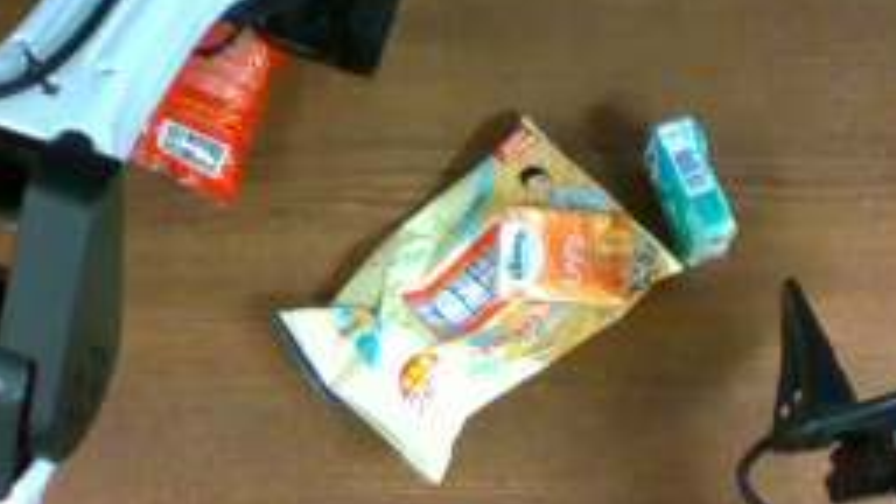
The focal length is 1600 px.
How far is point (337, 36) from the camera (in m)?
0.861
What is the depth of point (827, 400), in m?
0.699
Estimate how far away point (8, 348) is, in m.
0.548
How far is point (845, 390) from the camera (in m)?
0.703
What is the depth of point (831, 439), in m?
0.720
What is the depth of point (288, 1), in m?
0.833
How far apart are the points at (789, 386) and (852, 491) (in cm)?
5.5
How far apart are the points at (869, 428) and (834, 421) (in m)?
0.015
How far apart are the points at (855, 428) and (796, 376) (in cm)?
5.0
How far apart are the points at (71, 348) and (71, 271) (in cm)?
3.1
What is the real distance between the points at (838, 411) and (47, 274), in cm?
35.8
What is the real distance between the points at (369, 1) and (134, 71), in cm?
31.2
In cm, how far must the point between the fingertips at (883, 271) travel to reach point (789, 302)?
5.3
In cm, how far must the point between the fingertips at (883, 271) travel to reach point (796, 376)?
6.9
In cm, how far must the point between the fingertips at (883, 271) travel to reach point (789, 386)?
7.5
